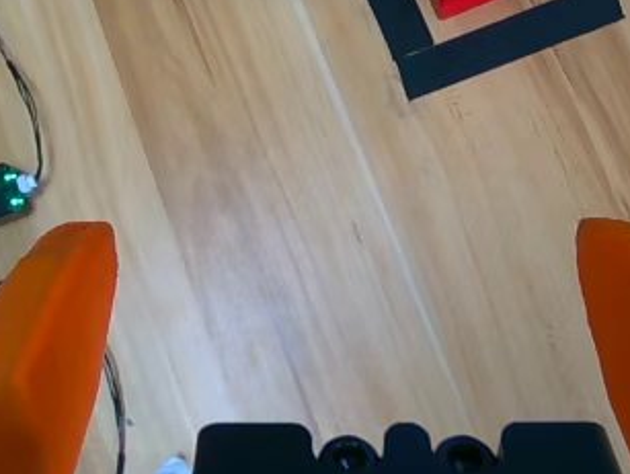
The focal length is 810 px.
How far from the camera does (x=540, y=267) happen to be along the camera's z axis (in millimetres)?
343

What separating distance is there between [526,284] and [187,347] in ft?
0.49

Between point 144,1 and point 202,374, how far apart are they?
0.573 feet

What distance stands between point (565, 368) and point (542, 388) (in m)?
0.01

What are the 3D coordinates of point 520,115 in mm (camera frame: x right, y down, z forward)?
(90, -53, 351)

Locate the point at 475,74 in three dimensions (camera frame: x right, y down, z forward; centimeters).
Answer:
(7.1, -7.2, 35.5)

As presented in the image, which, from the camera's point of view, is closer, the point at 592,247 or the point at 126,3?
the point at 592,247

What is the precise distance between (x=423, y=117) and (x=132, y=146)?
5.22 inches

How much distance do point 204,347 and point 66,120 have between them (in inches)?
4.87

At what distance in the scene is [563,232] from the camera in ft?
1.13

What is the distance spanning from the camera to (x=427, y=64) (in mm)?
357

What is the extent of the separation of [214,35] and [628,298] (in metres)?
0.28

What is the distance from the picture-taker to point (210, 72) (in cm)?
36.7

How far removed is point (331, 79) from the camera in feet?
1.19

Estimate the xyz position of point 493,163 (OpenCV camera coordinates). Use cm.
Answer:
(7.8, -3.2, 35.0)

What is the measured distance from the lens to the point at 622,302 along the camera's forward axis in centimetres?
12.6

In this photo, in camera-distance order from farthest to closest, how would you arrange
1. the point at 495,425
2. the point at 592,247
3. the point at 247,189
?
the point at 247,189 → the point at 495,425 → the point at 592,247

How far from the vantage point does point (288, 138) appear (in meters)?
0.36

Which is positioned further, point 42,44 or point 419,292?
point 42,44

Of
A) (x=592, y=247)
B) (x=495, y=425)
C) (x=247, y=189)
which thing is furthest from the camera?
(x=247, y=189)

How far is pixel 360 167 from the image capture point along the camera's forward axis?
0.35 m

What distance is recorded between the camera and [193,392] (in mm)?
351
